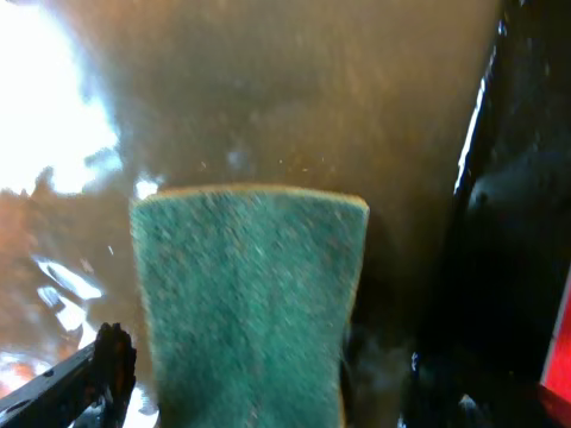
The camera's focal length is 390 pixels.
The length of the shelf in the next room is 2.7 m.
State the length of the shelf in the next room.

2.7 m

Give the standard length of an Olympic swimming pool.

An Olympic swimming pool is 50 meters long.

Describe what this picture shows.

A green scouring sponge lies on a shiny brownish surface that reflects bright light, with dark gripper parts at the bottom and a bit of red at the right edge.

Estimate how far from the lens the green sponge located at (244,296) is. (in centimeters) Digits only.

10.3

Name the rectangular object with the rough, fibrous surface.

It looks like a sponge with a green scouring pad.

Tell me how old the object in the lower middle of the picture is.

I can't tell its age from a photo.

